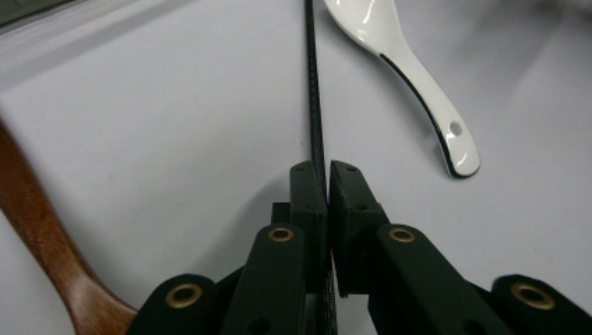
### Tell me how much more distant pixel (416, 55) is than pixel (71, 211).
Approximately 6.9 centimetres

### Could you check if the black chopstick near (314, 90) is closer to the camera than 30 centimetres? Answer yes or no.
Yes

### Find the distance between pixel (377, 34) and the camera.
Approximately 15.8 centimetres

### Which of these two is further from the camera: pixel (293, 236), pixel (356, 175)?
Pixel (356, 175)

